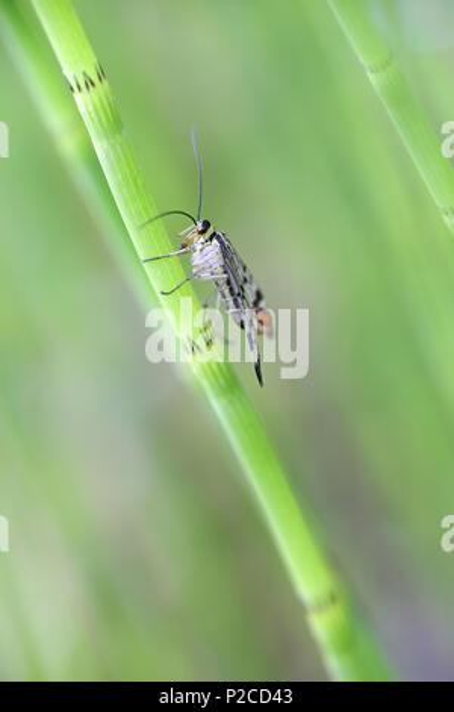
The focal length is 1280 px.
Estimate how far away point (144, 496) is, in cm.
17.2
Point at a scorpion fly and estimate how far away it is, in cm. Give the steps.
Location: (220, 270)
Edges: (192, 131), (262, 385)
Size in pixels = √((262 − 192)² + (385 − 131)²) = 263 px
True size ≈ 2.5 cm
Distance from the camera = focal length × true size / size in pixels = 1280 × 2.5 / 263 = 12.2 cm
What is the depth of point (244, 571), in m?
0.167
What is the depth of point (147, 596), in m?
0.157
